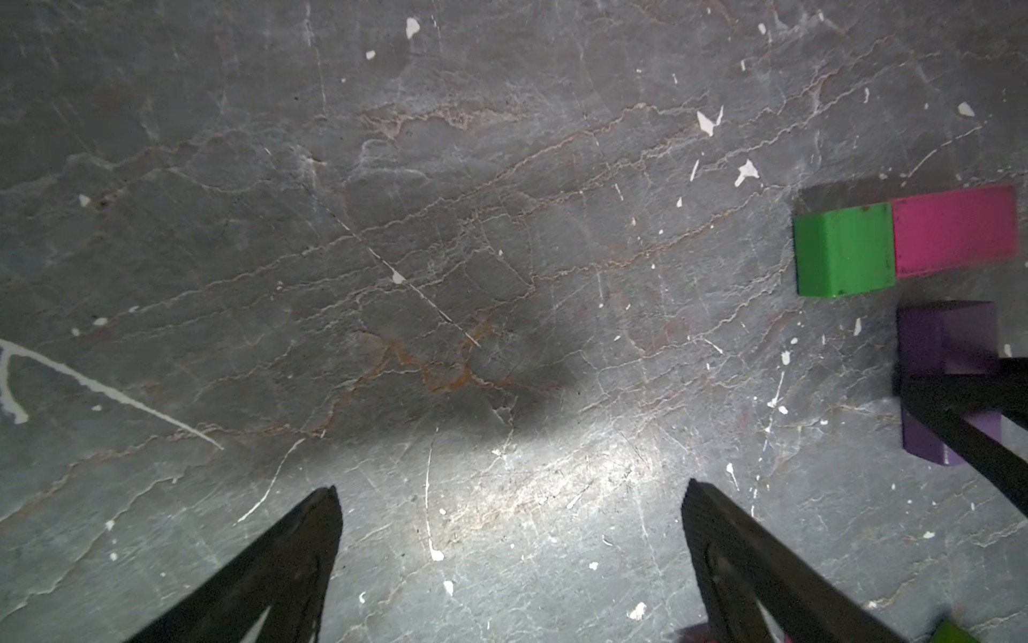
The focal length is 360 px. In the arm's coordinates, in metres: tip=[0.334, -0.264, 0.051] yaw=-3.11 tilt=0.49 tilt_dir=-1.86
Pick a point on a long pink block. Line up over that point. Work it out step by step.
Long pink block: pixel (929, 226)
Spot straight below the gripper: (496, 454)
Gap right in the image ≈ 0.167 m
Gap up in the image ≈ 0.079 m
Image right, in the arm's axes = (cos(yaw), sin(yaw)) = (cos(-3.11), sin(-3.11)) = (-1.000, -0.032)
Image up, in the arm's axes = (-sin(yaw), cos(yaw)) = (0.032, -1.000)
Move = gap right · image right + gap up · image up = 0.167 · (-1.000, -0.032) + 0.079 · (0.032, -1.000) = (-0.164, -0.084) m
Goal = tip + move = (0.334, -0.264) + (-0.164, -0.084) = (0.170, -0.348) m
Length of the move = √((-0.164)² + (-0.084)²) = 0.184 m
Already lined up (within 0.02 m)? 0.184 ≥ 0.02, so no
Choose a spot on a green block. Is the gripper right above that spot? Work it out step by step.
Green block: pixel (844, 239)
Spot straight below the gripper: (496, 454)
Gap right in the image ≈ 0.128 m
Gap up in the image ≈ 0.073 m
Image right, in the arm's axes = (cos(yaw), sin(yaw)) = (cos(-3.11), sin(-3.11)) = (-1.000, -0.032)
Image up, in the arm's axes = (-sin(yaw), cos(yaw)) = (0.032, -1.000)
Move = gap right · image right + gap up · image up = 0.128 · (-1.000, -0.032) + 0.073 · (0.032, -1.000) = (-0.126, -0.077) m
Goal = tip + move = (0.334, -0.264) + (-0.126, -0.077) = (0.208, -0.341) m
Length of the move = √((-0.126)² + (-0.077)²) = 0.148 m
Lined up (within 0.02 m)? 0.148 ≥ 0.02, so no
